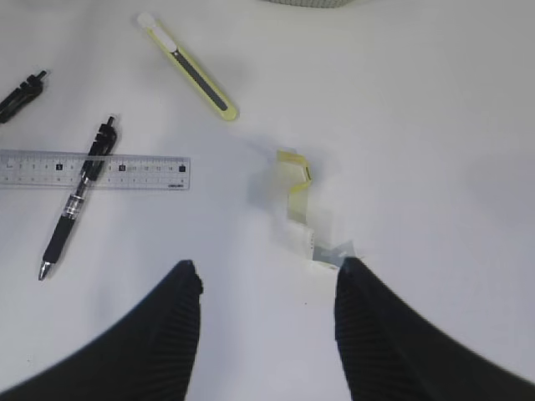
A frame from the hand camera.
To swap the ruler @ x=22, y=169 and the pen @ x=106, y=137, which way should someone at the camera slide the ruler @ x=22, y=169, left or right?
Right

Which is horizontally closer to the image's left edge, the pen @ x=106, y=137 or the ruler @ x=22, y=169?
The ruler

